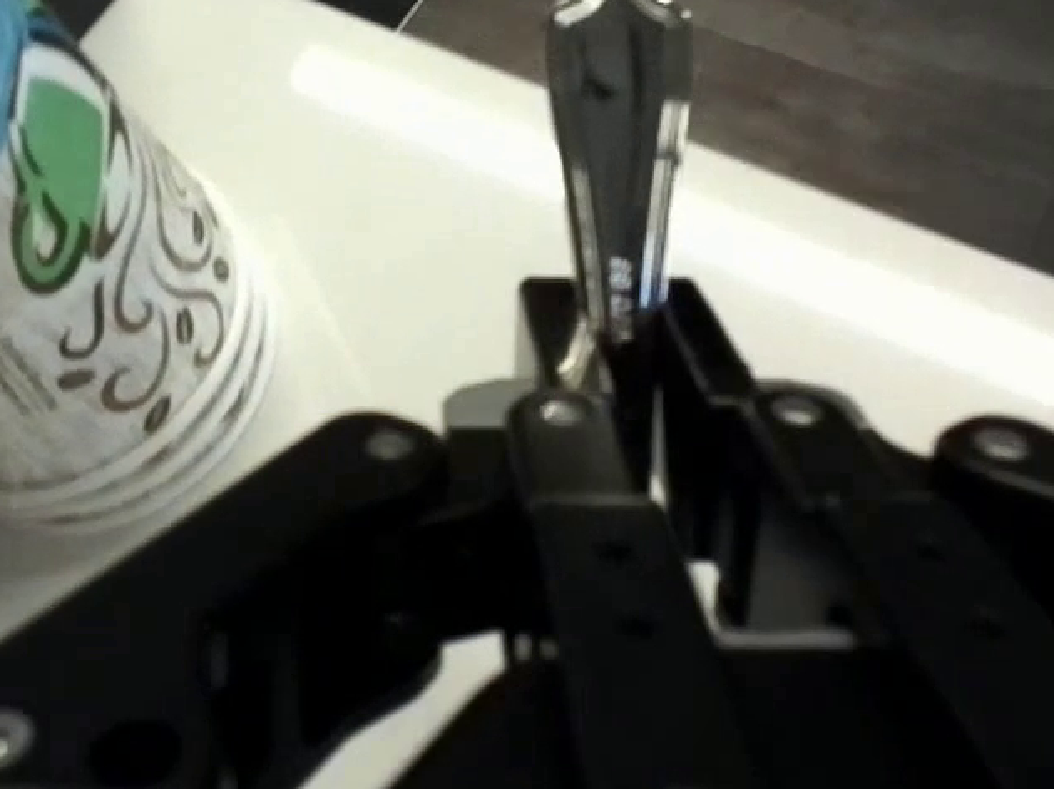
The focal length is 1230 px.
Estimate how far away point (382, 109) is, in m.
0.318
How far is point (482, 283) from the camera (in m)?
0.286
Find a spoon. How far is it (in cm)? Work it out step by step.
Pixel: (621, 101)
Endpoints: (561, 158), (680, 158)
Size in the image = 680 − 561 = 119 px
True size ≈ 1.6 cm
Distance from the camera = focal length × true size ÷ size in the image = 1230 × 1.6 ÷ 119 = 16.5 cm
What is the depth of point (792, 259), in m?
0.273
